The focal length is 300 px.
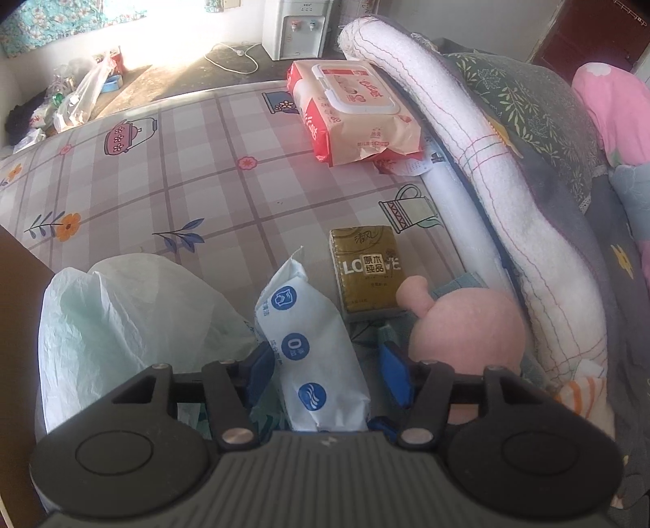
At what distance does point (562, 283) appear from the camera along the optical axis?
0.221 metres

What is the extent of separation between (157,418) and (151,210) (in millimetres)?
252

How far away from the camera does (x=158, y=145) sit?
0.287 m

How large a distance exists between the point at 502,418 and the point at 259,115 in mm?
375

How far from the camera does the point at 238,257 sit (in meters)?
0.249

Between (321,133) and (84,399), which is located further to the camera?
(321,133)

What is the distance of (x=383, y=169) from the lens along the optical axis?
1.030ft

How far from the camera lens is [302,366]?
13.4 cm

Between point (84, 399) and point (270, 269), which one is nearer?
point (84, 399)

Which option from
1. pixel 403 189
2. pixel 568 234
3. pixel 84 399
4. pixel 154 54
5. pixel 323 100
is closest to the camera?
pixel 84 399

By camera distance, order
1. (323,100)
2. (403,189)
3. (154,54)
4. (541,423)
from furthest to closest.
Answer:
(154,54) > (403,189) > (323,100) > (541,423)

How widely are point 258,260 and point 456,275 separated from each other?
18.4 centimetres

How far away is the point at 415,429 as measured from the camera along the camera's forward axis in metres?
0.064

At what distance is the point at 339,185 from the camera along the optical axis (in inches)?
11.66

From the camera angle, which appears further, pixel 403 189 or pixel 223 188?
pixel 403 189

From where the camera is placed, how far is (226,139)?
11.90 inches

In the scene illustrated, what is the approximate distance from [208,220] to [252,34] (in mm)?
1581

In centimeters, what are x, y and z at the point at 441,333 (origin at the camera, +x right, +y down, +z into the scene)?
(7.0, 3.5, 17.7)

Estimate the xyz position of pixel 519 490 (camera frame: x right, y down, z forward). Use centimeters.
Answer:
(3.7, 4.1, 3.9)

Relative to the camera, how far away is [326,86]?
0.283 meters

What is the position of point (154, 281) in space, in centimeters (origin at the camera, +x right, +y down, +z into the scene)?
(-8.9, 0.2, 13.7)

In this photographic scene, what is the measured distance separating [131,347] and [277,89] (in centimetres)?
38.0

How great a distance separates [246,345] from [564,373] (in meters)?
0.262
